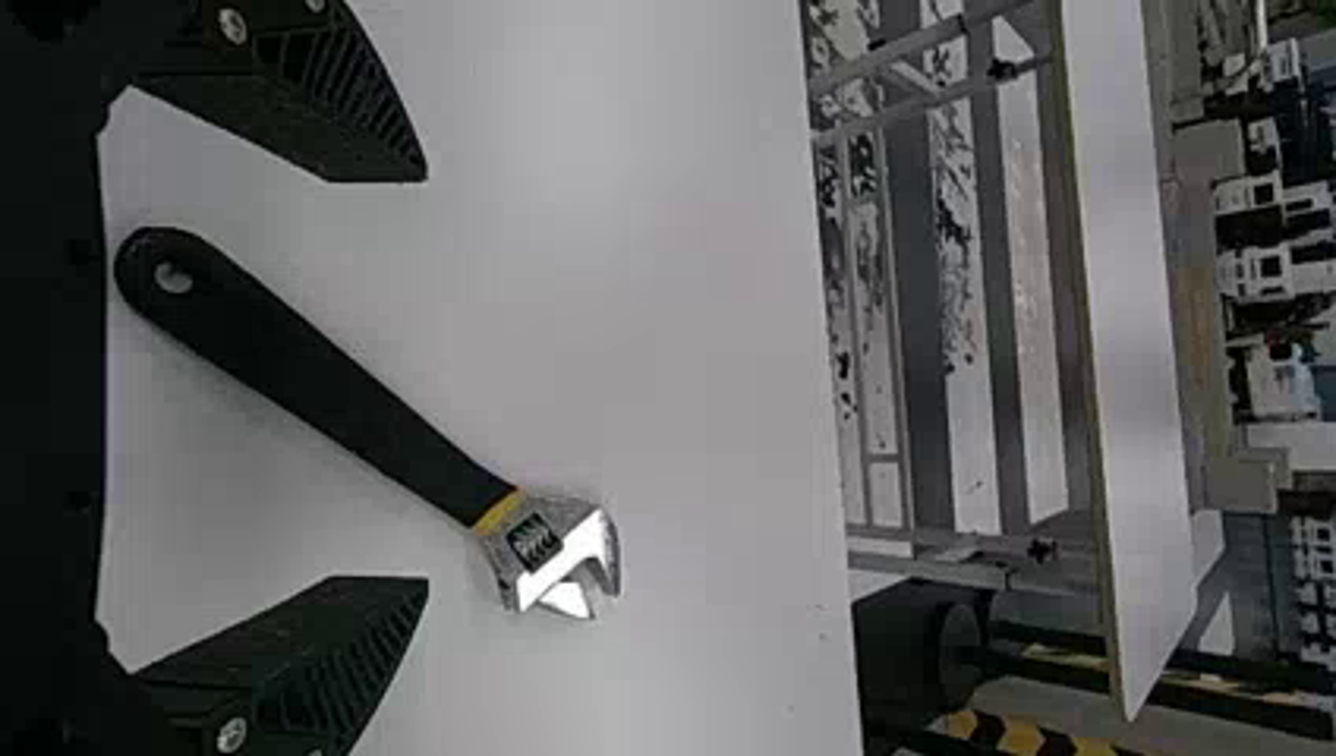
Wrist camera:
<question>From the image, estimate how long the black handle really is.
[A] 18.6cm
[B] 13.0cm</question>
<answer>B</answer>
